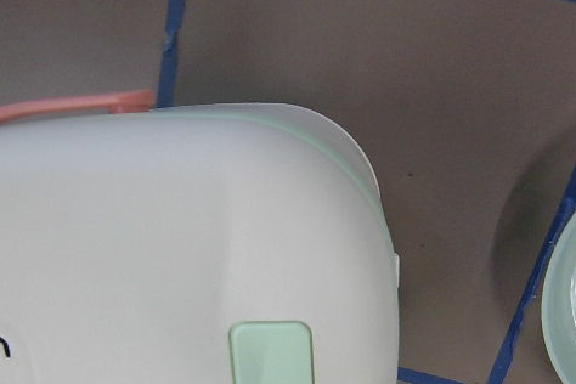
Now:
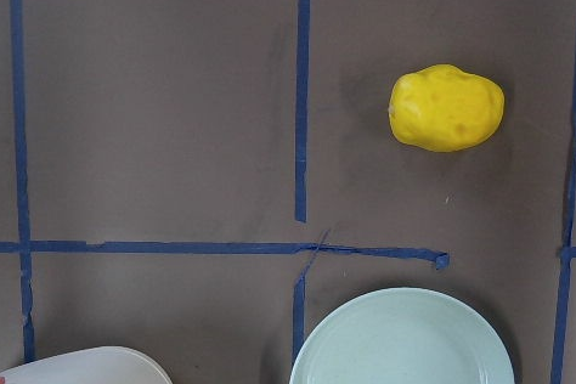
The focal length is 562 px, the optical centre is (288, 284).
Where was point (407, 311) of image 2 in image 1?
out of view
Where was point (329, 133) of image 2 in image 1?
out of view
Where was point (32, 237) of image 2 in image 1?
out of view
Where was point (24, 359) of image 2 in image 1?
[157, 101]
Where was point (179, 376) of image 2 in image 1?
[379, 183]
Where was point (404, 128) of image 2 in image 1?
out of view
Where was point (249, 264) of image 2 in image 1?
[551, 17]
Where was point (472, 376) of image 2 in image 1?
out of view
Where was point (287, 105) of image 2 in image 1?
out of view
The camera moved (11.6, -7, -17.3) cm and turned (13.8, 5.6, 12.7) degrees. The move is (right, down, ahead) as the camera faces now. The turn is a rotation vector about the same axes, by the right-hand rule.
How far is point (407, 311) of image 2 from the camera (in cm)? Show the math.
Match in image 1: out of view, so can't triangulate
Depth ~ 49.3 cm
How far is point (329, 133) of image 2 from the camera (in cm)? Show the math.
Match in image 1: out of view, so can't triangulate
Depth ~ 48.6 cm
